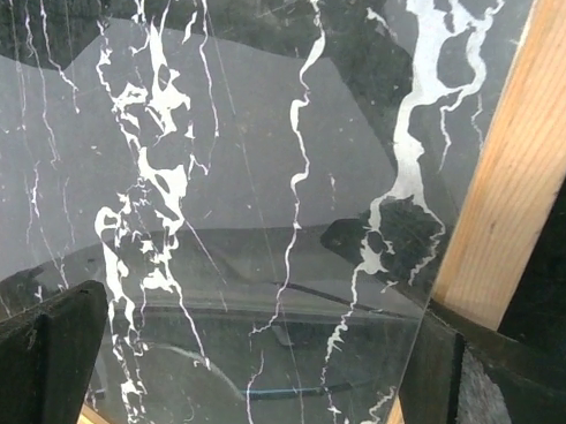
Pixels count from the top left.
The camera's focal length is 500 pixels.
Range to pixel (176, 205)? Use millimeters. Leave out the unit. 206
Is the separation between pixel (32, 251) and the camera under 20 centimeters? No
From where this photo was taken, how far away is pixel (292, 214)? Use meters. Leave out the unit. 0.176
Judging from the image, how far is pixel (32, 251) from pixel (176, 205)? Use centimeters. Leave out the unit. 13.0
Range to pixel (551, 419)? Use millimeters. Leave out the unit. 64
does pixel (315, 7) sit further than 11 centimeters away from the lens Yes
